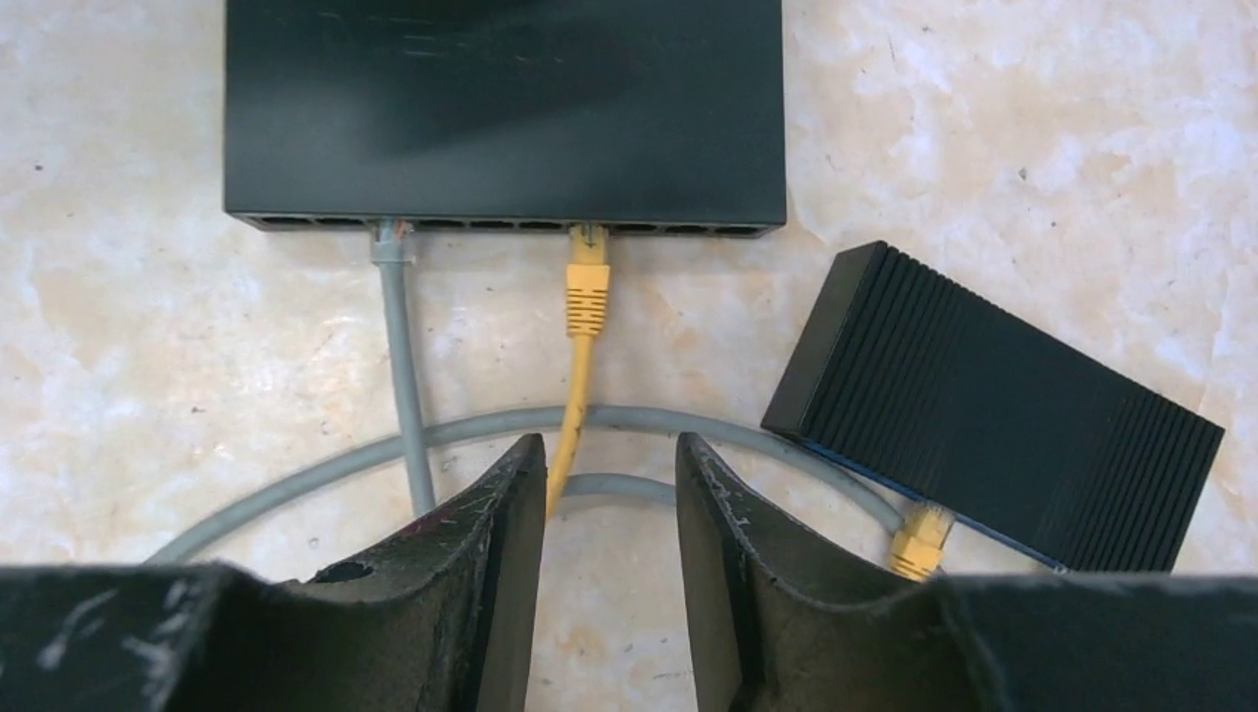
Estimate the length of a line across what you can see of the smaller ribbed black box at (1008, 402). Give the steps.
True size ≈ 6.5 cm
Opposite edges: (955, 514), (1042, 332)
Apparent size = √((1042 - 955)² + (514 - 332)²) = 202 px
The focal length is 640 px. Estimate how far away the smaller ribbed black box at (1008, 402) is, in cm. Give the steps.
Distance from the camera = focal length · true size / apparent size = 640 · 6.5 / 202 = 20.6 cm
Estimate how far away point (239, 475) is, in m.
0.19
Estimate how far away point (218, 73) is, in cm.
19.3
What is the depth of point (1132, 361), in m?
0.24
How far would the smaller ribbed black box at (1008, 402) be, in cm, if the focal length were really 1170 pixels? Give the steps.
Distance from the camera = focal length · true size / apparent size = 1170 · 6.5 / 202 = 37.6 cm
